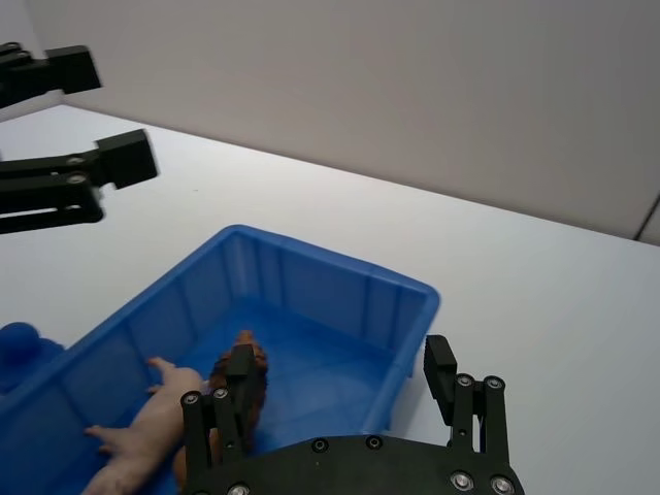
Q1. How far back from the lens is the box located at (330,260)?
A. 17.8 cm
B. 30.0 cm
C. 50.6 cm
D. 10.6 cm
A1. B

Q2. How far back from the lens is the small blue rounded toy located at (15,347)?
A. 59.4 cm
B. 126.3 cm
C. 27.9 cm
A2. C

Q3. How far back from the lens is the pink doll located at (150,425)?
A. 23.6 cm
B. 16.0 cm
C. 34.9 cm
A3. A

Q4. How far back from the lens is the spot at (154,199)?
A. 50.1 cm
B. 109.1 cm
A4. A

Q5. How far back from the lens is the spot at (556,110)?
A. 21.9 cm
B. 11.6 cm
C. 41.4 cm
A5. C

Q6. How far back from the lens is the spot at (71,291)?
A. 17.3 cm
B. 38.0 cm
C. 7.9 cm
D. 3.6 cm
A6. B

